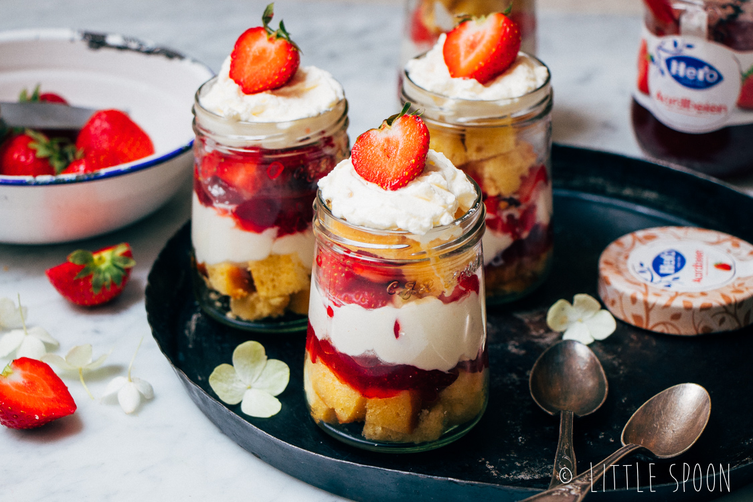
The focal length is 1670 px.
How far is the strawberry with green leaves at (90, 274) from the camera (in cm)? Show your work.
Edge pixels: (47, 276), (135, 263)
Real size ≈ 4.2 cm
Apparent size = √((135 − 47)² + (276 − 263)²) = 89 px
Distance from the camera = focal length × real size ÷ apparent size = 1670 × 4.2 ÷ 89 = 78.8 cm
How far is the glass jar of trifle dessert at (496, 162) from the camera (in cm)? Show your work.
Edge pixels: (447, 32), (547, 271)
Real size ≈ 11.6 cm
Apparent size = √((547 − 447)² + (271 − 32)²) = 259 px
Distance from the camera = focal length × real size ÷ apparent size = 1670 × 11.6 ÷ 259 = 74.8 cm
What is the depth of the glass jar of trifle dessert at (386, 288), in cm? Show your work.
Edge pixels: (349, 161), (349, 442)
Real size ≈ 11.1 cm
Apparent size = 442 − 161 = 281 px
Distance from the camera = focal length × real size ÷ apparent size = 1670 × 11.1 ÷ 281 = 66.0 cm
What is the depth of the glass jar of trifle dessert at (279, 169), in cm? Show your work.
Edge pixels: (271, 6), (264, 332)
Real size ≈ 14.2 cm
Apparent size = √((271 − 264)² + (332 − 6)²) = 326 px
Distance from the camera = focal length × real size ÷ apparent size = 1670 × 14.2 ÷ 326 = 72.7 cm
